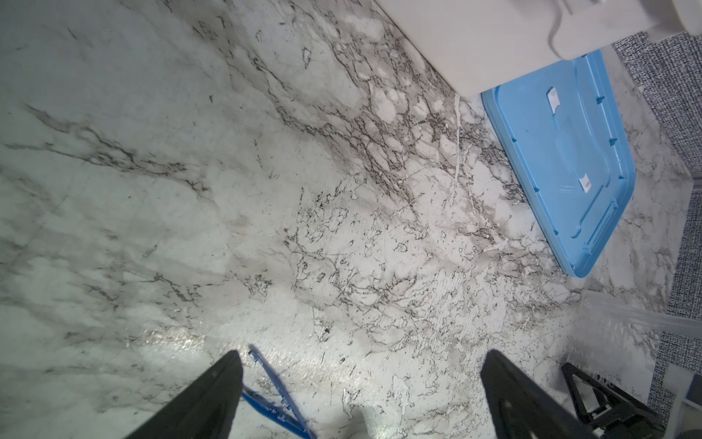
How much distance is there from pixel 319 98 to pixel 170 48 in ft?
0.354

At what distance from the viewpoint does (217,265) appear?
189 millimetres

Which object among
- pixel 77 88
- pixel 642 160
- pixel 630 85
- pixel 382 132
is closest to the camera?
pixel 77 88

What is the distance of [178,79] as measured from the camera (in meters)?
0.174

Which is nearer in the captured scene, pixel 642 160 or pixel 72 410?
pixel 72 410

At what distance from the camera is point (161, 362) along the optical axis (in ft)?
0.580

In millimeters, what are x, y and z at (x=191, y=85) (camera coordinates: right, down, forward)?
(-123, -95, 178)

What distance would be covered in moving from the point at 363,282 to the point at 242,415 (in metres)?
0.142

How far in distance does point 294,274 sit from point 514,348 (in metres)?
0.324

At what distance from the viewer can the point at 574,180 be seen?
37.8 cm

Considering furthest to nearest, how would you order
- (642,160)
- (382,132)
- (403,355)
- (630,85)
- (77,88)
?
(642,160), (630,85), (403,355), (382,132), (77,88)

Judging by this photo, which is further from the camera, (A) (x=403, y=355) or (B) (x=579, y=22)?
(A) (x=403, y=355)

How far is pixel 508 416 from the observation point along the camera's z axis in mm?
79

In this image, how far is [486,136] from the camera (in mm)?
304

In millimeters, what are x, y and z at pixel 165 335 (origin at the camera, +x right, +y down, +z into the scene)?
(-142, 75, 177)

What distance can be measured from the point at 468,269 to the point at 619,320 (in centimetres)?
42.3

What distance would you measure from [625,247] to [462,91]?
1.556 feet

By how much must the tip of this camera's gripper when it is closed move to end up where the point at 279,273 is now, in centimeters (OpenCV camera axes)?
(-6.8, -1.3, 11.4)

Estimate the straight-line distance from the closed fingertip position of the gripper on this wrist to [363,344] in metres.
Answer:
0.161

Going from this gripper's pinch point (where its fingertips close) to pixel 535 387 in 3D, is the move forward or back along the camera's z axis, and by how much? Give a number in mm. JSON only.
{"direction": "back", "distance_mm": 21}

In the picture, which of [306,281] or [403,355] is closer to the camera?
[306,281]

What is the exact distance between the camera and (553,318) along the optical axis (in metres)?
0.378

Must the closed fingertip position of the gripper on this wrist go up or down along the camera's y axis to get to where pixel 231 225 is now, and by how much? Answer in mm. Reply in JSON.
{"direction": "up", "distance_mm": 50}

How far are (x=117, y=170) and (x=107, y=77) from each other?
0.183 ft

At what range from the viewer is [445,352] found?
11.35 inches

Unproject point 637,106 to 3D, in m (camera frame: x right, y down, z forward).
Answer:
(0.525, -0.213, 0.465)

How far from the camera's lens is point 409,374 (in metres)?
0.268
